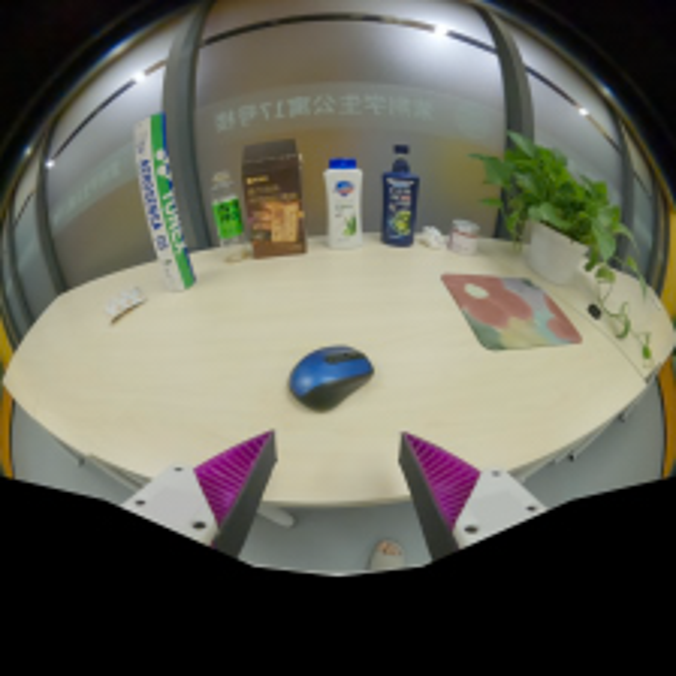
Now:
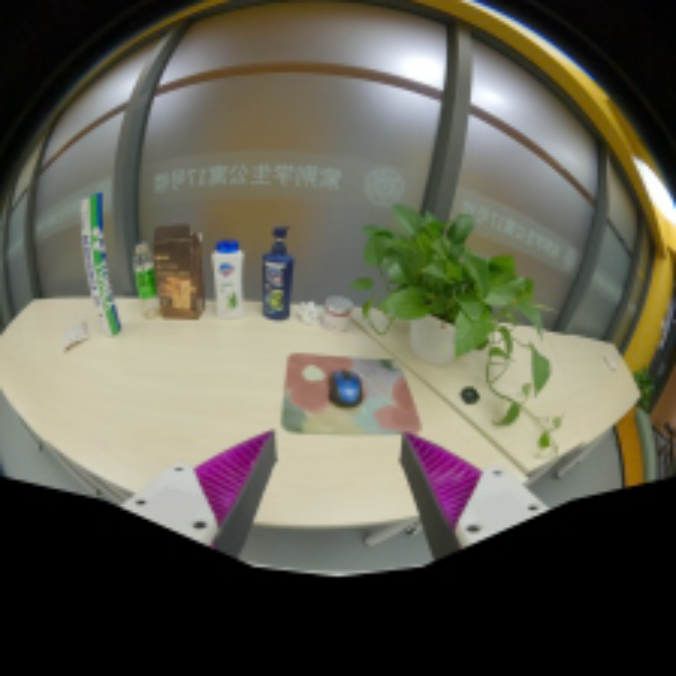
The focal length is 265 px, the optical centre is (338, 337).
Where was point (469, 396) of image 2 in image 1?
[594, 313]
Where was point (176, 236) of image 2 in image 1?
[275, 154]
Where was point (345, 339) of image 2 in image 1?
[480, 261]
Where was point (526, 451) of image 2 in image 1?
[638, 361]
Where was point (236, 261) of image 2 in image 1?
[356, 178]
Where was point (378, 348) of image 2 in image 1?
[511, 270]
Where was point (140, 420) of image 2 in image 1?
[275, 377]
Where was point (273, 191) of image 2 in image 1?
[366, 120]
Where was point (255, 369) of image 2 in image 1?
[413, 291]
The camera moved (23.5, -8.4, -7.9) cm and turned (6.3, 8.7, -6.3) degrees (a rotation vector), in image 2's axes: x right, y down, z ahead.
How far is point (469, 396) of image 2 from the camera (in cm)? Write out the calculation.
Same point in image 1: (594, 313)
Lens distortion: too large to triangulate
Depth ≈ 53.0 cm
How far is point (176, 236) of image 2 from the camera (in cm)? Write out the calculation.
Same point in image 1: (275, 154)
Lens distortion: too large to triangulate
Depth ≈ 49.9 cm
